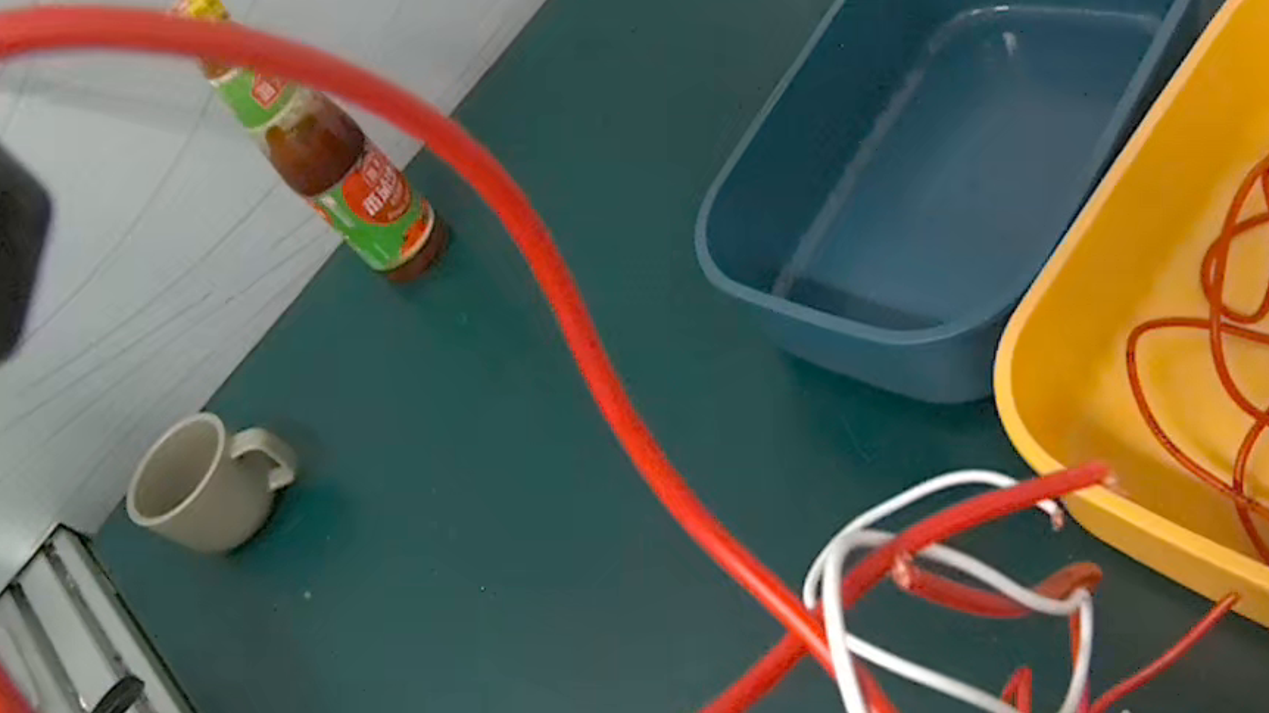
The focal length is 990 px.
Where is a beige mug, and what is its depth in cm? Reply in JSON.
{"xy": [200, 491], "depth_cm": 53.5}
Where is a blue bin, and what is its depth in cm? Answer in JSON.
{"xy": [937, 134], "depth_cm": 51.2}
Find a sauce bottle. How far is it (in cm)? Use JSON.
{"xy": [329, 159], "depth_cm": 56.6}
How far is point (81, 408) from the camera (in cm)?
64.5
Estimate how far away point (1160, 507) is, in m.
0.365
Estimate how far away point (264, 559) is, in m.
0.562
